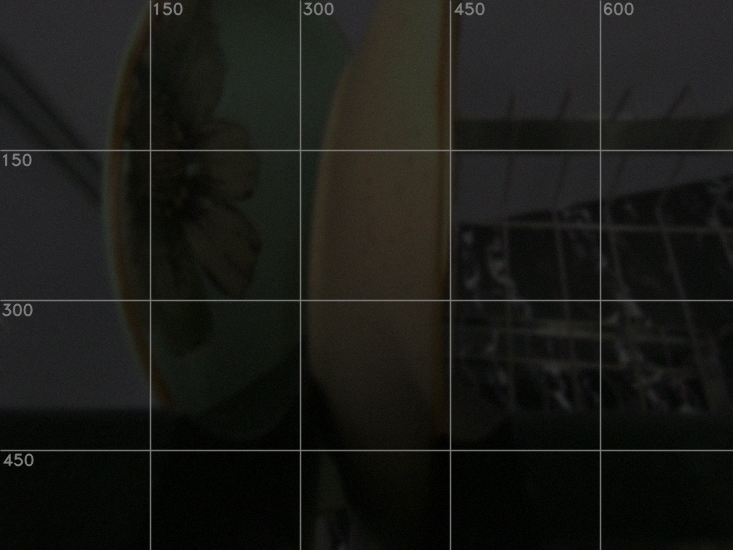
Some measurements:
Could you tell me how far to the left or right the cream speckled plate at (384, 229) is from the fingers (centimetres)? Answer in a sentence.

I'd say 0.5 cm right.

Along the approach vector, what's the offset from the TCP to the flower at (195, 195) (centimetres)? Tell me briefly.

1.8 cm forward.

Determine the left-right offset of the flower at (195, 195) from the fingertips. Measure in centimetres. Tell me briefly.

4.7 cm left, more or less.

